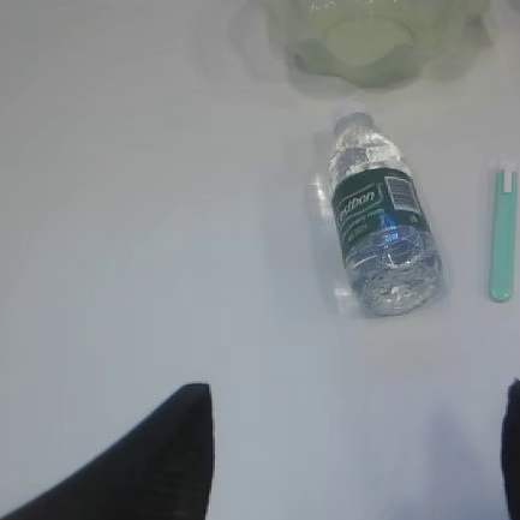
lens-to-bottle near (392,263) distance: 36.1 cm
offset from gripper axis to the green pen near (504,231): Right by 11.1 cm and down by 5.5 cm
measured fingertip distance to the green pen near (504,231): 33.2 cm
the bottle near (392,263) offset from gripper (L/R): Right by 2.4 cm
